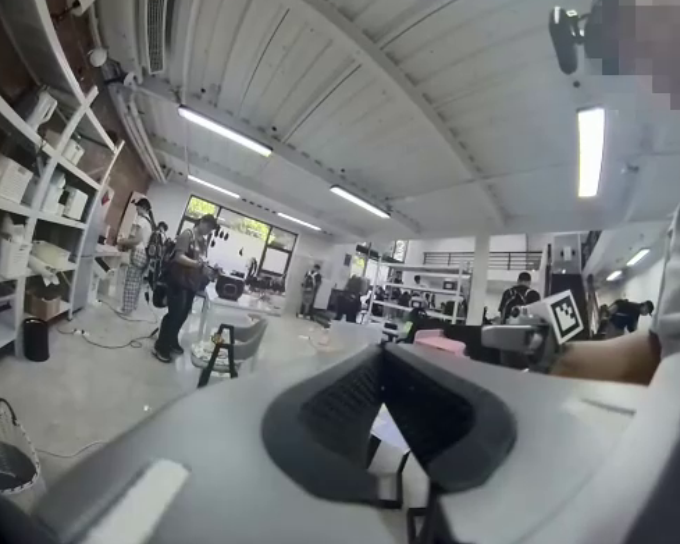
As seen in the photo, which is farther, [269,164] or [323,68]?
[269,164]

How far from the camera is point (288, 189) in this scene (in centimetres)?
432.9

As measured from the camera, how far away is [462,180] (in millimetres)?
2384

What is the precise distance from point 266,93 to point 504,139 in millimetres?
2584

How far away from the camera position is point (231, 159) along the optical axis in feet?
11.30

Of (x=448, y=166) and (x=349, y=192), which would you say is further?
(x=349, y=192)

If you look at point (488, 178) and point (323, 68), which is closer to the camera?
point (323, 68)

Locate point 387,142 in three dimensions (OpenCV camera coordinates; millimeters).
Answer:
(524, -1525, 2138)

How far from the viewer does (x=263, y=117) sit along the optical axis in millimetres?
2175

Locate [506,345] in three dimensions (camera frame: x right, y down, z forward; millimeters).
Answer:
(210, 104, 217)

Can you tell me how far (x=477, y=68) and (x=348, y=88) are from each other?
1147 millimetres

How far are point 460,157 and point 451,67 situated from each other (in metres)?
0.98

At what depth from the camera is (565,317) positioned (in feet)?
0.64

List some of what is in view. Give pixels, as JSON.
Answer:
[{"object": "organizer", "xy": [440, 342]}]

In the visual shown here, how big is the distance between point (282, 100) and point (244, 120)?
79.1 centimetres

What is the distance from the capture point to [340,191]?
2.96m

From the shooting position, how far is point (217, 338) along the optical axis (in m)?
1.57

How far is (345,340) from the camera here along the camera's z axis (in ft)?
5.70
